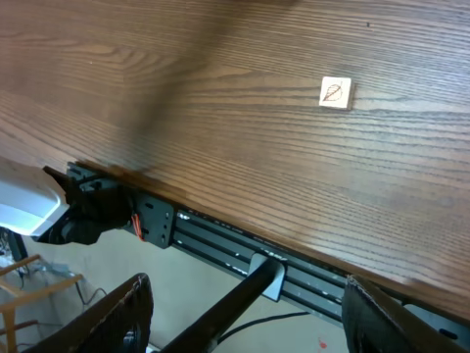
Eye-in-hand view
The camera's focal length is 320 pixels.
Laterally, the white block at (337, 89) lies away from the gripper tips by 9.3 cm right.
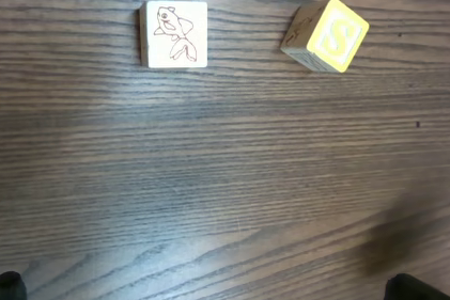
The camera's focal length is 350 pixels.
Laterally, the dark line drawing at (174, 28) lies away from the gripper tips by 1.2 cm left.
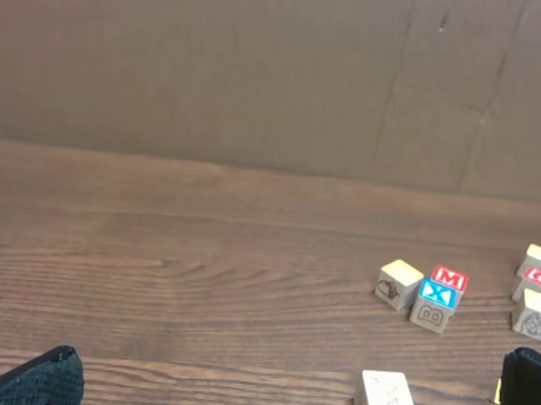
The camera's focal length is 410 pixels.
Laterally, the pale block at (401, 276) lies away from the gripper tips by 10.3 cm right.
